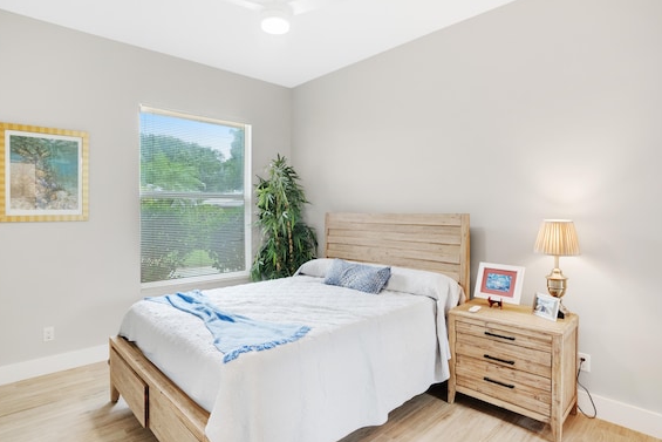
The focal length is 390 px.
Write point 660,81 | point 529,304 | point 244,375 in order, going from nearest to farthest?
point 244,375
point 660,81
point 529,304

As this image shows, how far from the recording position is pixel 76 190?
3188mm

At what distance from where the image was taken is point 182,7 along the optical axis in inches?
111

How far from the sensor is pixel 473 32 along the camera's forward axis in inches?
121

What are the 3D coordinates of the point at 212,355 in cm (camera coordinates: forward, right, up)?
(180, -55, -63)

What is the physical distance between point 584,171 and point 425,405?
1898 mm

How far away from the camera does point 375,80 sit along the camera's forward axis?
12.5 ft

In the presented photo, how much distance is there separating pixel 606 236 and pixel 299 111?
3371 mm

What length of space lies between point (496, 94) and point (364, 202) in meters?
1.55

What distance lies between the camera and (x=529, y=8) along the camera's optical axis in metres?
2.77

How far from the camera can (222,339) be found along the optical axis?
194 cm

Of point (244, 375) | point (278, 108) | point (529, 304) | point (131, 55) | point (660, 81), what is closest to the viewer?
point (244, 375)

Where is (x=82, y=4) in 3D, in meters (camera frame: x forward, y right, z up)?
(2.75, -1.84, 1.61)

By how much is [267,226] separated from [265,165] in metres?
0.79

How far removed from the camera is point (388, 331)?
7.83 ft

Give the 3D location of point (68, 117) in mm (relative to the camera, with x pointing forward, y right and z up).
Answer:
(3137, -2200, 864)

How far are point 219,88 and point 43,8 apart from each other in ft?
5.26

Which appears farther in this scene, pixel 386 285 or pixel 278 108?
pixel 278 108

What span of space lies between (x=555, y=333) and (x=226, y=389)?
5.98 feet

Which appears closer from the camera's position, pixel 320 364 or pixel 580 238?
pixel 320 364

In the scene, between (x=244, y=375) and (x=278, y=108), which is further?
(x=278, y=108)

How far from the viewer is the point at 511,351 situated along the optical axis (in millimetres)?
2447

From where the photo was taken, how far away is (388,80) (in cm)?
368
